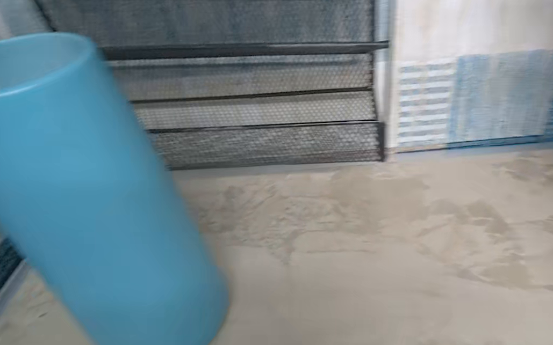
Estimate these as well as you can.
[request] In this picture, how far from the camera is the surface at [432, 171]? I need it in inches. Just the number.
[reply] 16.0
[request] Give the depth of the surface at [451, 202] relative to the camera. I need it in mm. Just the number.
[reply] 364
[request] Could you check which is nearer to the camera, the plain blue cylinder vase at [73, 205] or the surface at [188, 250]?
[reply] plain blue cylinder vase at [73, 205]
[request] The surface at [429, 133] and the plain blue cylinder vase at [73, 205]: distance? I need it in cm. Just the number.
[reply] 39.4
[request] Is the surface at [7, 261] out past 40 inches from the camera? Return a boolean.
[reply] False
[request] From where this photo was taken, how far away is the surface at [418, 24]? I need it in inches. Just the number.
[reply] 15.0
